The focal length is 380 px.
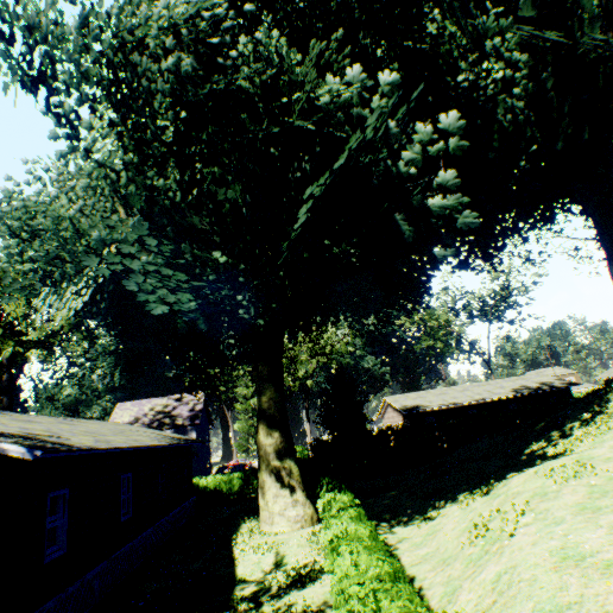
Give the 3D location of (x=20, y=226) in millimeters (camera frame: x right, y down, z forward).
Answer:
(-10003, -2798, 13041)

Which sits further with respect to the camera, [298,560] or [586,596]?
[298,560]

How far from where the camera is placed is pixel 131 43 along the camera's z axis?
911cm

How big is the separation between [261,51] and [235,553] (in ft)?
52.0

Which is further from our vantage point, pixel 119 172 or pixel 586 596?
pixel 119 172

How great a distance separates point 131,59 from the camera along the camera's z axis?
1053 cm

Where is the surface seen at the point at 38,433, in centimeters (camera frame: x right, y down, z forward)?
(-758, 357, 1060)

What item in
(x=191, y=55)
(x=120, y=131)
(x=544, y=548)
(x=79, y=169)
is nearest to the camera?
(x=544, y=548)

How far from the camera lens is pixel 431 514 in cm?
1382

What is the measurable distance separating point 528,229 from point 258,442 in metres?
28.8

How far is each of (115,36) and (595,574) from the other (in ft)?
45.5

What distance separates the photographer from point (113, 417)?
155ft

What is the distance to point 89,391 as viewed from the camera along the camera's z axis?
74.0 metres

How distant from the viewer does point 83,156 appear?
36.9 feet

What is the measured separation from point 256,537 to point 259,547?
1.74 m

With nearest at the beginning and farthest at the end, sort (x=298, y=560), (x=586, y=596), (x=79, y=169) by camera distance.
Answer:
(x=586, y=596) → (x=298, y=560) → (x=79, y=169)

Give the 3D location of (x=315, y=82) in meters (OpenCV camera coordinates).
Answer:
(0.21, -5.86, 9.91)

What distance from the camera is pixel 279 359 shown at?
1844 cm

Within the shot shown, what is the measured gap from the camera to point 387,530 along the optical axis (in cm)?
1443

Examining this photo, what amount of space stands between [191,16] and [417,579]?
14.9 meters

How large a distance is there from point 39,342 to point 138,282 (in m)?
21.0

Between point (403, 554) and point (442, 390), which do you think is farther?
point (442, 390)

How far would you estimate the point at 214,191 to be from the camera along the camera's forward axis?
13094mm
